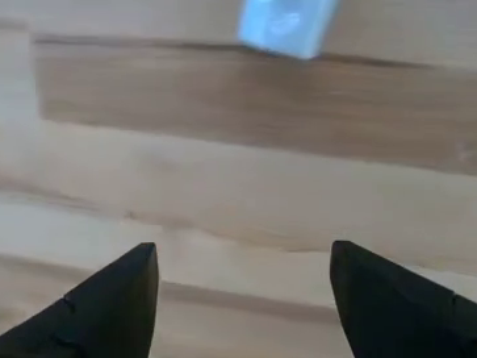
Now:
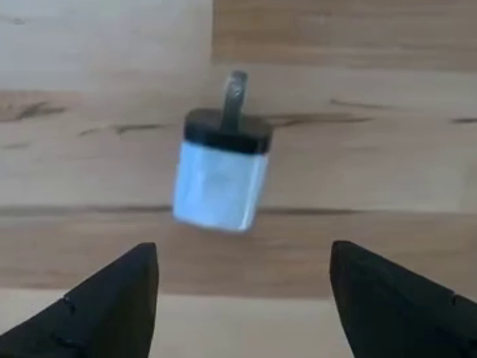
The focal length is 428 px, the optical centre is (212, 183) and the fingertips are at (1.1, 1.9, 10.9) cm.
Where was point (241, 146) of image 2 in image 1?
out of view
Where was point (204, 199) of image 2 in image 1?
[270, 18]
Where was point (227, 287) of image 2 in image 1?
[279, 139]
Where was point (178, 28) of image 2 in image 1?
out of view
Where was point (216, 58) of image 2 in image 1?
out of view
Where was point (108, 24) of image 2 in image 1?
out of view
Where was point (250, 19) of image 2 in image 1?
out of view
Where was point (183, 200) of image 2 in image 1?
[248, 21]
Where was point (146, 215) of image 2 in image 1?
[207, 52]
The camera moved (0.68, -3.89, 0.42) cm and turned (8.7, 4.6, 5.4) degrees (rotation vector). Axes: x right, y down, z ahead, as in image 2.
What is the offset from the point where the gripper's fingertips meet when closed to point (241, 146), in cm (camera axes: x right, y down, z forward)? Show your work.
In image 1: out of view, so can't triangulate
Estimated depth: about 13.7 cm
Right of the camera = (x - centre x) * depth / focal length = (241 - 212) * 13.7 / 428 = 0.9 cm
Down from the camera = (y - centre y) * depth / focal length = (146 - 183) * 13.7 / 428 = -1.2 cm
Offset = (right, down, depth) - fingertips = (0.9, -1.2, 13.7) - (1.1, 1.9, 10.9) = (-0.2, -3.1, 2.8) cm
Would closing now pinch that exact spot? no
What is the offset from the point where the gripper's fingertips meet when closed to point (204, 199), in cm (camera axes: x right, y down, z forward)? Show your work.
In image 1: (270, 18)
Lens distortion: small
Without the rotation = (270, 18) rotated by (-8.7, -4.6, -5.4) degrees = (222, 87)
Shift in y = 87 - 199 = -112 px
Pixels from centre = 87 - 183 = -96 px
Depth = (focal length * move down - pixels from centre * move ahead) / shift = (428 * (-3.89) - (-96) * 0.42) / (-112) = (-1664.92 - (-40.32)) / (-112) = -1624.6 / (-112) = 14.5 cm
Right of the camera = (x - centre x) * depth / focal length = (204 - 212) * 14.5 / 428 = -0.3 cm
Down from the camera = (y - centre y) * depth / focal length = (199 - 183) * 14.5 / 428 = 0.5 cm
Offset = (right, down, depth) - fingertips = (-0.3, 0.5, 14.5) - (1.1, 1.9, 10.9) = (-1.4, -1.4, 3.6) cm
Would closing now pinch that exact spot? no
